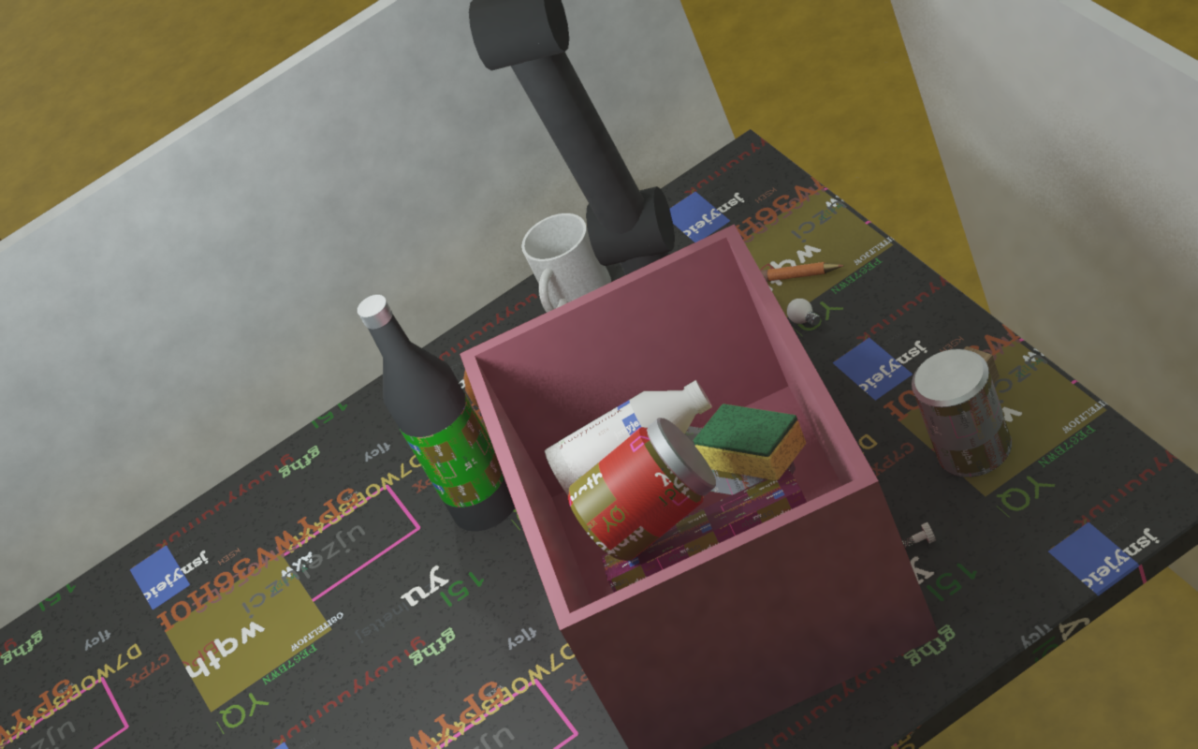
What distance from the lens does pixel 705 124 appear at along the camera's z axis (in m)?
2.76

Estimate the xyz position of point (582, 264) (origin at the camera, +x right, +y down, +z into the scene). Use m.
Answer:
(-0.018, -0.123, 2.502)

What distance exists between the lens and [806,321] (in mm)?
2383

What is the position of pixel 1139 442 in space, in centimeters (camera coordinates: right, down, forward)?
(51.4, 6.5, 212.1)

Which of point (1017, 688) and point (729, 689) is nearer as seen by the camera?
point (729, 689)

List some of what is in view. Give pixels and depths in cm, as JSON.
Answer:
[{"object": "can", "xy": [962, 413], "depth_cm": 209.8}, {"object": "marker", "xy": [798, 271], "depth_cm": 244.3}]

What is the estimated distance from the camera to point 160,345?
2.54m

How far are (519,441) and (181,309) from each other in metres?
0.49

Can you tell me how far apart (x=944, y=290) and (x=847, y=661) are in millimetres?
499

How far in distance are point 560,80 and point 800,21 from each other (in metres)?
2.10

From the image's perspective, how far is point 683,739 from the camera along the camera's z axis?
2035 mm

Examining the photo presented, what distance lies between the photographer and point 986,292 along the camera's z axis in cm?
300.6

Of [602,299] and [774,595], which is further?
[602,299]

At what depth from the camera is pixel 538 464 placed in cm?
230.9

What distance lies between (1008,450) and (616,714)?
1.562ft

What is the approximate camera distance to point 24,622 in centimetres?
250.0

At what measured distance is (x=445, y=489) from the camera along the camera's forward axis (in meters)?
2.31

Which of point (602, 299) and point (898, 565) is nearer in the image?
point (898, 565)
